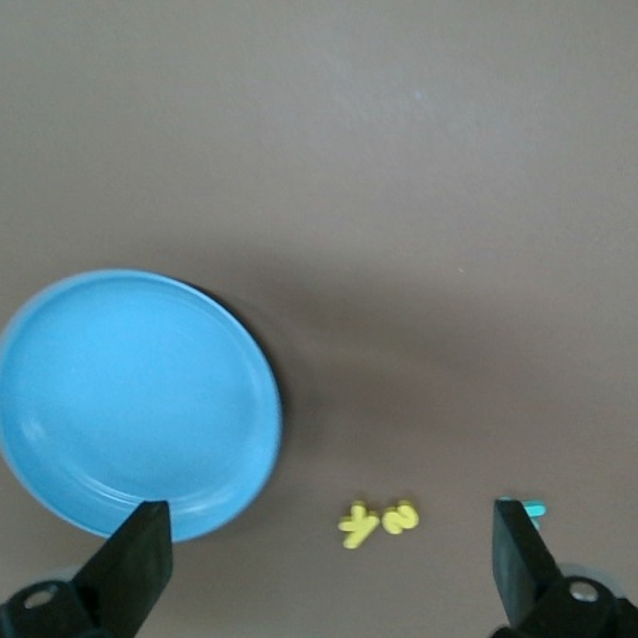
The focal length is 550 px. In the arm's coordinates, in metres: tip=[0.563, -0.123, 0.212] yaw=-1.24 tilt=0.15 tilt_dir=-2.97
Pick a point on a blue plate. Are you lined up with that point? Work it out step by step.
Blue plate: pixel (131, 400)
Going straight down, the gripper lands at: (360, 320)
Gap right in the image ≈ -0.165 m
Gap up in the image ≈ -0.056 m
Image right, in the arm's axes = (cos(yaw), sin(yaw)) = (cos(-1.24), sin(-1.24)) = (0.325, -0.946)
Image up, in the arm's axes = (-sin(yaw), cos(yaw)) = (0.946, 0.325)
Move = gap right * image right + gap up * image up = -0.165 * (0.325, -0.946) + (-0.056) * (0.946, 0.325) = (-0.107, 0.138) m
New position = tip + move = (0.563, -0.123) + (-0.107, 0.138) = (0.456, 0.015) m
Distance to move = sqrt((-0.107)^2 + 0.138^2) = 0.175 m
Lined up (within 0.02 m)? 0.175 >= 0.02, so no
